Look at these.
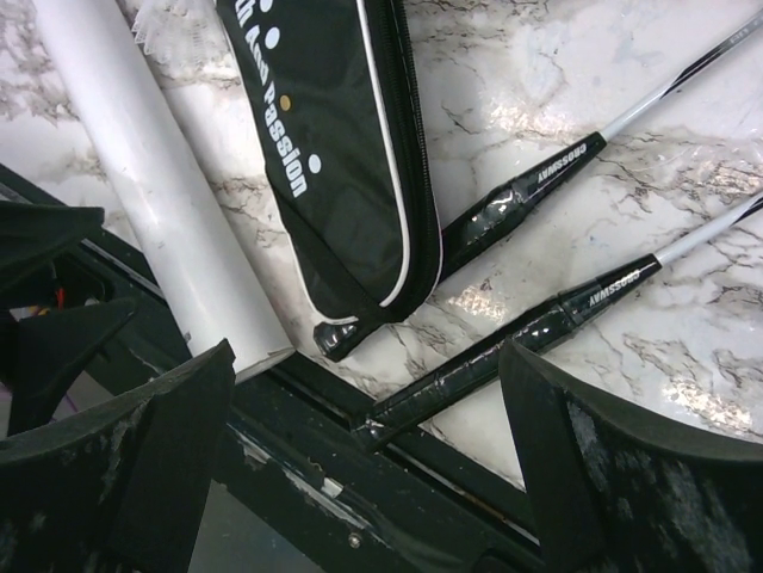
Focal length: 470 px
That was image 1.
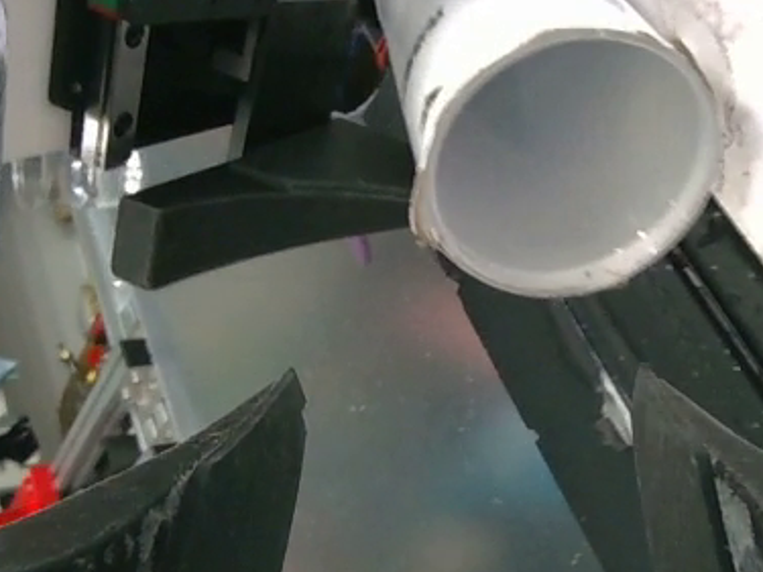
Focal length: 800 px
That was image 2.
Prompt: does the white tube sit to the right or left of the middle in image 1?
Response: left

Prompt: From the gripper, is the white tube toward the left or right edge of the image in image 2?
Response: right

